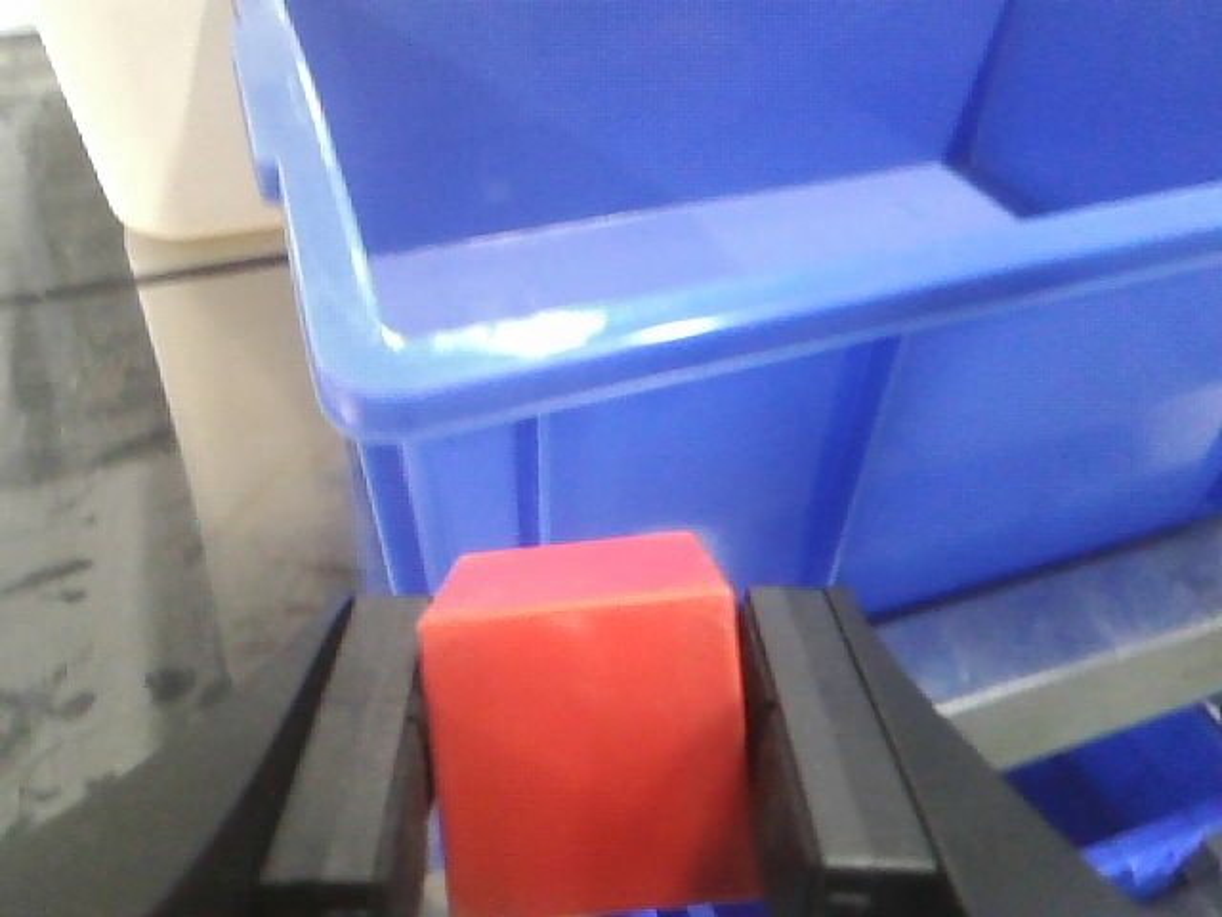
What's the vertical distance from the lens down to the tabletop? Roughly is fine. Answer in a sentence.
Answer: It's 289 mm up.
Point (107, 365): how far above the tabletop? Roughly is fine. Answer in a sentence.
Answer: Its height is 0 mm.
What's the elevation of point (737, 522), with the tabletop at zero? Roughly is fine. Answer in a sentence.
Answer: It's 74 mm up.
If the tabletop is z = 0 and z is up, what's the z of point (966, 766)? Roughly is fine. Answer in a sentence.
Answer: Its height is 213 mm.
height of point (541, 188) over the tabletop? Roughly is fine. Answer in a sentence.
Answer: It's 27 mm up.
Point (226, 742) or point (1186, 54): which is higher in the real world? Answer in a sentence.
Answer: Point (226, 742) is higher.
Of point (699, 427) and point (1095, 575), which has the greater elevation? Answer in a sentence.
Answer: It's point (699, 427).
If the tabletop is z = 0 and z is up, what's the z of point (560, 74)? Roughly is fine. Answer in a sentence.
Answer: Its height is 92 mm.
